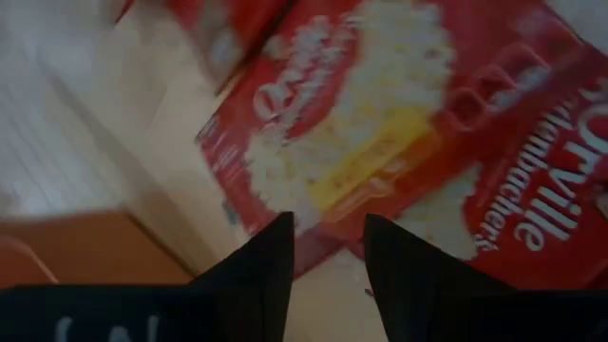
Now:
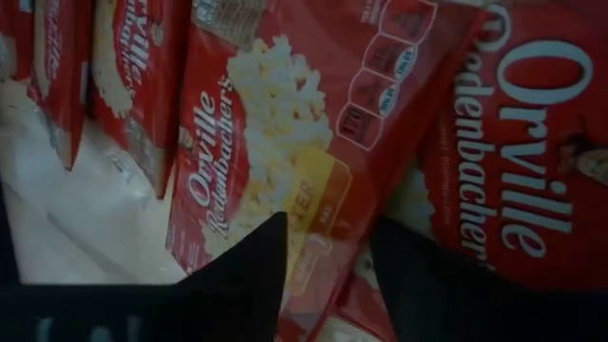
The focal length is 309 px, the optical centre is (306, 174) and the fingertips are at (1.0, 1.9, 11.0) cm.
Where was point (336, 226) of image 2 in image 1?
[402, 178]
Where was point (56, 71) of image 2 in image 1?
out of view
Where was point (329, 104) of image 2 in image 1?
[451, 80]
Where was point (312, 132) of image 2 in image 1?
[421, 97]
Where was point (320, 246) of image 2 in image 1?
[376, 190]
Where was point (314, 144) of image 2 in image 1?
[416, 109]
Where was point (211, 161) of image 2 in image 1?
[298, 80]
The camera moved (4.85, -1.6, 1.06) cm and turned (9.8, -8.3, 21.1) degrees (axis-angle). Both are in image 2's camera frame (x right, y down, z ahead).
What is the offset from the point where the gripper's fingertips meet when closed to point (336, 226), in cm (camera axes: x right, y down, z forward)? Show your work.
In image 1: (402, 178)
Lens distortion: small
Without the rotation = (402, 178) rotated by (-9.8, 8.3, -21.1) degrees = (458, 186)
Shift in x = 458 - 336 = 122 px
Pixels from centre = 458 - 306 = 152 px
Depth = (focal length * move right - pixels from centre * move ahead) / shift = (309 * 4.85 - 152 * 1.06) / 122 = (1498.65 - 161.12) / 122 = 1337.53 / 122 = 11.0 cm
Right of the camera = (x - centre x) * depth / focal length = (336 - 306) * 11.0 / 309 = 1.1 cm
Down from the camera = (y - centre y) * depth / focal length = (226 - 174) * 11.0 / 309 = 1.9 cm
Offset = (right, down, depth) - fingertips = (1.1, 1.9, 11.0) - (1.0, 1.9, 11.0) = (0.1, 0.0, 0.0) cm
Between the fingers? yes
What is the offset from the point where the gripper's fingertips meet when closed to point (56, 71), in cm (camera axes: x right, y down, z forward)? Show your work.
In image 1: out of view, so can't triangulate
Estimated depth: about 20.7 cm
Right of the camera: about -17.0 cm
Down from the camera: about -7.0 cm
Offset = (right, down, depth) - fingertips = (-17.0, -7.0, 20.7) - (1.0, 1.9, 11.0) = (-18.0, -8.9, 9.7) cm
Between the fingers? no
